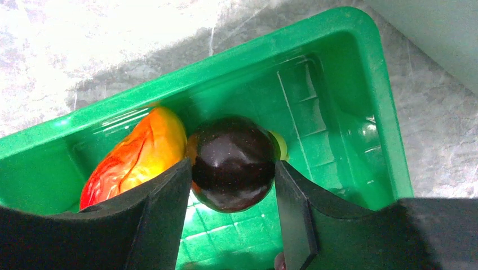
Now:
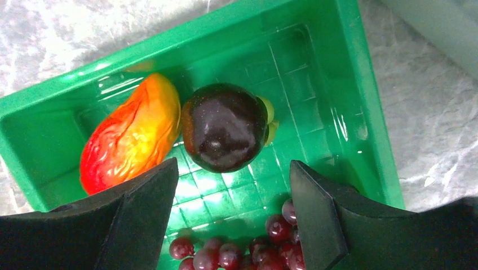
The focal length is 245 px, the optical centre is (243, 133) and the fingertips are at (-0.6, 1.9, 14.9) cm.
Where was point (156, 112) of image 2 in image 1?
[163, 151]
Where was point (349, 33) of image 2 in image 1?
[374, 76]
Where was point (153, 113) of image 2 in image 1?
[159, 152]
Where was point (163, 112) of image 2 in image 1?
[170, 151]
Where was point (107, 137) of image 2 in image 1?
[109, 179]
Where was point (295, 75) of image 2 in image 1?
[304, 105]
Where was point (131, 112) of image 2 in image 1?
[135, 151]
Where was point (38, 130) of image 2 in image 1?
[28, 171]
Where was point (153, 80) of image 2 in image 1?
[157, 116]
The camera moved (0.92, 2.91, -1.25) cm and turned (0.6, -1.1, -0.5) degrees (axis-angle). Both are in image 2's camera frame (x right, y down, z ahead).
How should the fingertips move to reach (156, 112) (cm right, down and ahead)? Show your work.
Same point in image 1: (163, 151)
Lens distortion: small
With the camera's turn undone = (163, 151) rotated by (-0.6, 1.1, 0.5) degrees = (168, 153)
Parallax in y = 153 − 112 = 41 px
Pixels from centre = 153 − 133 = 20 px
Depth = (focal length × move down − pixels from centre × move ahead) ÷ parallax = (245 × 2.91 − 20 × (-1.25)) ÷ 41 = (712.95 − (-25)) ÷ 41 = 737.95 ÷ 41 = 18.0 cm
Right of the camera = (x − centre x) × depth ÷ focal length = (156 − 243) × 18.0 ÷ 245 = -6.4 cm
Down from the camera = (y − centre y) × depth ÷ focal length = (112 − 133) × 18.0 ÷ 245 = -1.5 cm
From the fingertips = (right, down, depth) − fingertips = (-6.4, -1.5, 18.0) − (-0.6, 1.9, 14.9) = (-5.8, -3.4, 3.1) cm
Between the fingers? no
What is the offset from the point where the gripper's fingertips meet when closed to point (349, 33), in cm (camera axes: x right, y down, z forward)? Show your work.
Same point in image 1: (374, 76)
Lens distortion: small
With the camera's turn undone = (374, 76) rotated by (-0.6, 1.1, 0.5) degrees = (380, 79)
Parallax in y = 79 − 33 = 46 px
Pixels from centre = 79 − 133 = -54 px
Depth = (focal length × move down − pixels from centre × move ahead) ÷ parallax = (245 × 2.91 − (-54) × (-1.25)) ÷ 46 = (712.95 − 67.5) ÷ 46 = 645.45 ÷ 46 = 14.0 cm
Right of the camera = (x − centre x) × depth ÷ focal length = (349 − 243) × 14.0 ÷ 245 = 6.1 cm
Down from the camera = (y − centre y) × depth ÷ focal length = (33 − 133) × 14.0 ÷ 245 = -5.7 cm
From the fingertips = (right, down, depth) − fingertips = (6.1, -5.7, 14.0) − (-0.6, 1.9, 14.9) = (6.7, -7.6, -0.9) cm
Between the fingers? no
